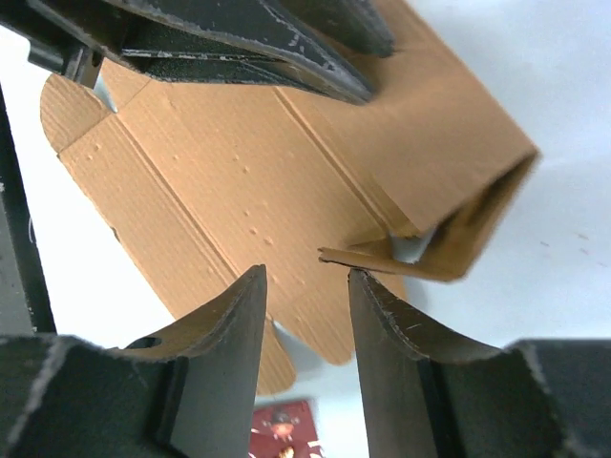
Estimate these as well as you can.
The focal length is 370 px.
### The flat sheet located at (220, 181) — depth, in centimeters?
Around 23.7 centimeters

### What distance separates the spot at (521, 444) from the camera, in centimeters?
Around 3.6 centimeters

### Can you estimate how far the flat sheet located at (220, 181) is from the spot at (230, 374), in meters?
Around 0.169 meters

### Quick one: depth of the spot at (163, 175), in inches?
Around 9.6 inches

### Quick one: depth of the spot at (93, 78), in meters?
Around 0.126 meters

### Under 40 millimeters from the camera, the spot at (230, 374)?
No

